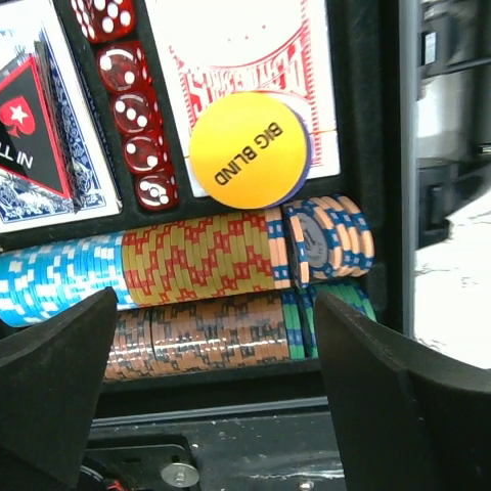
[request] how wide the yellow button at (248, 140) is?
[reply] 0.047 m, roughly.
